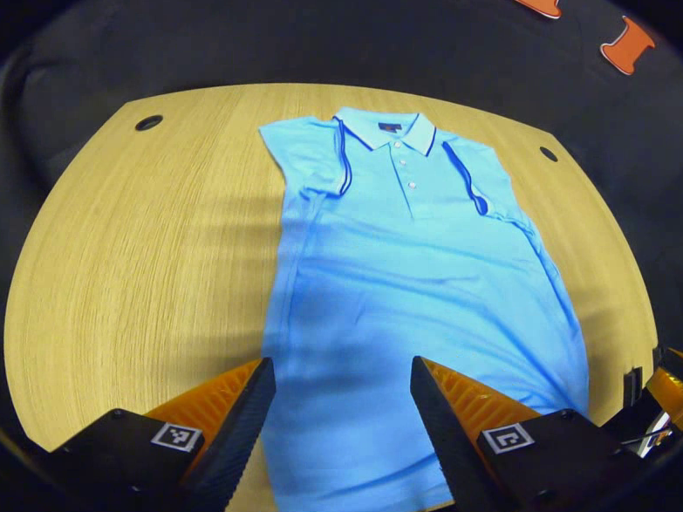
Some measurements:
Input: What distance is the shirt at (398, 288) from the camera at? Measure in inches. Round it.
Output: Estimated at 10 in.
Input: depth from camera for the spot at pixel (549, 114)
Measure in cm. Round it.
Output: That's 49 cm.
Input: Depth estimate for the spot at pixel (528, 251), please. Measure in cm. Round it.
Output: That's 31 cm.
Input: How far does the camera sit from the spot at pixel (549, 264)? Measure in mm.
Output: The depth is 298 mm.
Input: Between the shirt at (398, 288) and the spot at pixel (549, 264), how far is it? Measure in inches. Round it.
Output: Approximately 9 in.
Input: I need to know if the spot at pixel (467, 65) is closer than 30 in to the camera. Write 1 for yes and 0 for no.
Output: 1
